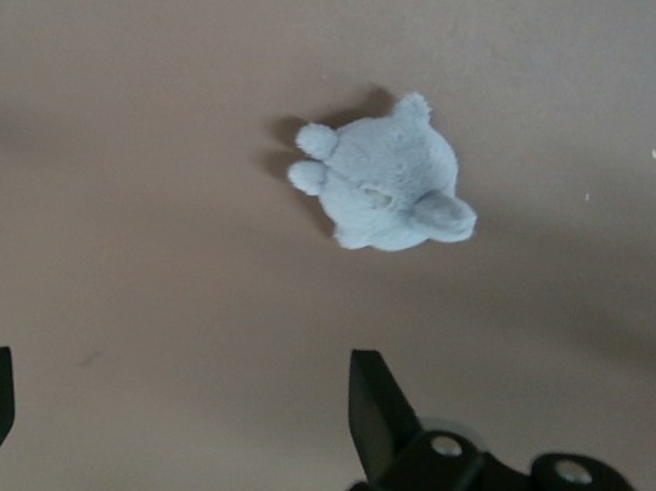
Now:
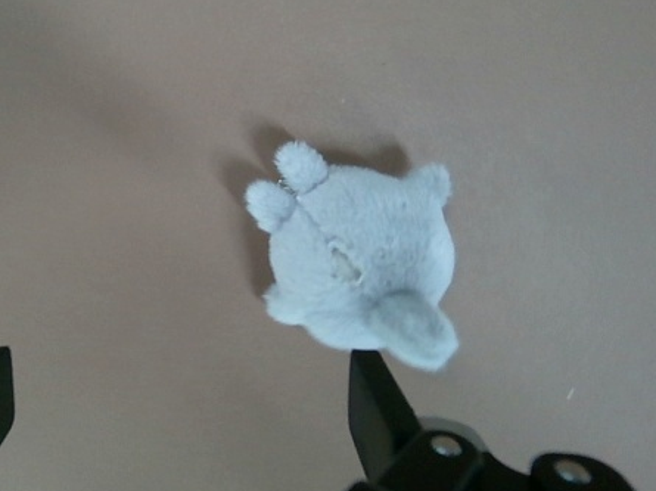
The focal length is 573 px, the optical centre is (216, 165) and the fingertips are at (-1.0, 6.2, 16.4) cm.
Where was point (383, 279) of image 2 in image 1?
[407, 194]
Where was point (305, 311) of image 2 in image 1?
[367, 236]
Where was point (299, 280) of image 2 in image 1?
[353, 219]
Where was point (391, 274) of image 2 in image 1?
[412, 189]
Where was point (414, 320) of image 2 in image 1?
[440, 213]
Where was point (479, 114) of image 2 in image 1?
[426, 37]
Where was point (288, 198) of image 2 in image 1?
[319, 167]
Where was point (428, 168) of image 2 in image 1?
[406, 100]
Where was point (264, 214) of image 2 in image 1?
[307, 185]
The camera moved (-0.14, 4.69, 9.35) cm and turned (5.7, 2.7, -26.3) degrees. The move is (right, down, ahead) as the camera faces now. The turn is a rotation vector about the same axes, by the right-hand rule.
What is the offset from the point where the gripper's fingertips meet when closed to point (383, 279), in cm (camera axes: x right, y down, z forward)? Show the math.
In image 1: (407, 194)
Lens distortion: small
Without the rotation = (407, 194) rotated by (-5.7, -2.7, 26.3) degrees = (336, 325)
Shift in x = 336 - 383 = -47 px
Pixels from centre = 336 - 216 = 120 px
Depth = (focal length * move right - pixels from centre * move ahead) / shift = (573 * (-0.14) - 120 * 9.35) / (-47) = (-80.22 - 1122) / (-47) = -1202.22 / (-47) = 25.6 cm
Right of the camera = (x - centre x) * depth / focal length = (383 - 216) * 25.6 / 573 = 7.5 cm
Down from the camera = (y - centre y) * depth / focal length = (279 - 165) * 25.6 / 573 = 5.1 cm
From the fingertips = (right, down, depth) - fingertips = (7.5, 5.1, 25.6) - (-1.0, 6.2, 16.4) = (8.5, -1.1, 9.2) cm
Between the fingers? no
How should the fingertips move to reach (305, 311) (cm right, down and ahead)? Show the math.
In image 1: (367, 236)
Lens distortion: small
Without the rotation = (367, 236) rotated by (-5.7, -2.7, 26.3) degrees = (282, 347)
Shift in y = 347 - 311 = 36 px
Pixels from centre = 347 - 165 = 182 px
Depth = (focal length * move down - pixels from centre * move ahead) / shift = (573 * 4.69 - 182 * 9.35) / 36 = (2687.37 - 1701.7) / 36 = 985.67 / 36 = 27.4 cm
Right of the camera = (x - centre x) * depth / focal length = (305 - 216) * 27.4 / 573 = 4.3 cm
Down from the camera = (y - centre y) * depth / focal length = (311 - 165) * 27.4 / 573 = 7.0 cm
From the fingertips = (right, down, depth) - fingertips = (4.3, 7.0, 27.4) - (-1.0, 6.2, 16.4) = (5.3, 0.8, 11.0) cm
Between the fingers? no
